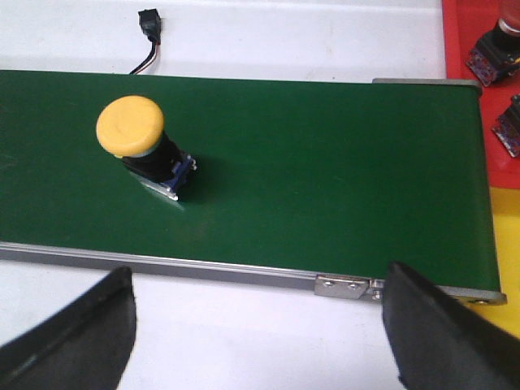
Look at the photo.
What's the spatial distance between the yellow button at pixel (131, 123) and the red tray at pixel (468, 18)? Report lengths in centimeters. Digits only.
36
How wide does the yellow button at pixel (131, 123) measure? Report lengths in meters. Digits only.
0.03
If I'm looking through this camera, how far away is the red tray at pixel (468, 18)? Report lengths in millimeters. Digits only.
403
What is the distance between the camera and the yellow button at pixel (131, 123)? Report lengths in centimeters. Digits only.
21
